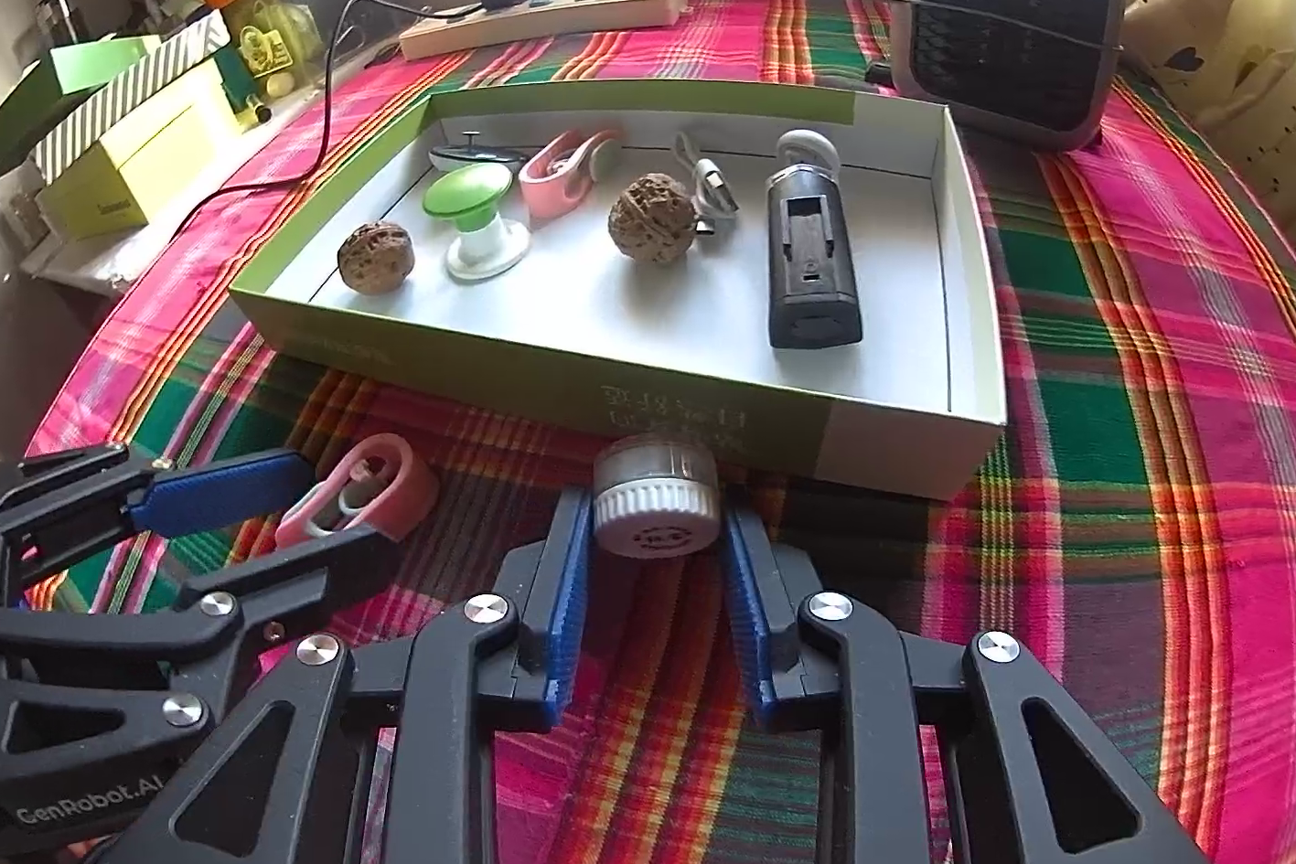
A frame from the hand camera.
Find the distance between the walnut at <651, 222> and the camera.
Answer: 169 millimeters
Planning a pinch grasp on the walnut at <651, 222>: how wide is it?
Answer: 29 millimeters
